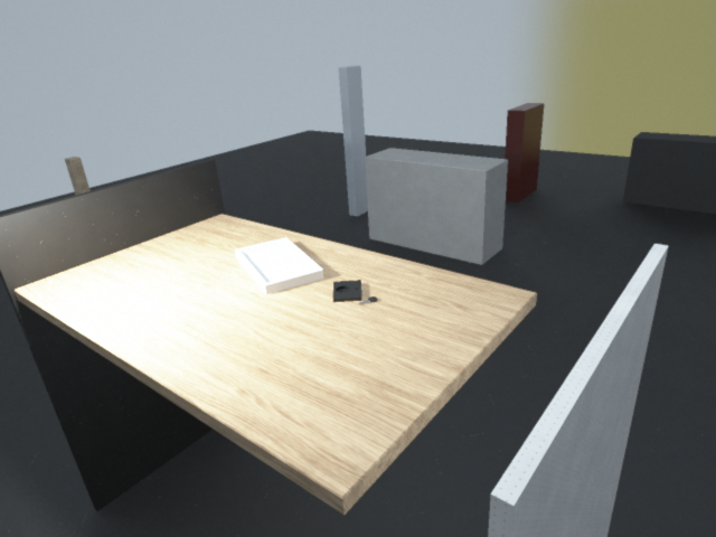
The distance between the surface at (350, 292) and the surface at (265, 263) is 271 mm.
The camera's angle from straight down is 65°.
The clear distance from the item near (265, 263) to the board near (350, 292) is 43 mm.
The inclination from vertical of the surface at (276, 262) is 90°.
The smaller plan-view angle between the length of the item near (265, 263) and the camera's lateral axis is 63°.
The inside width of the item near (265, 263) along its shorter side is 121 mm.
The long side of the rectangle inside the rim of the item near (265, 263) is 221 mm.
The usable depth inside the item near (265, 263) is 15 mm.
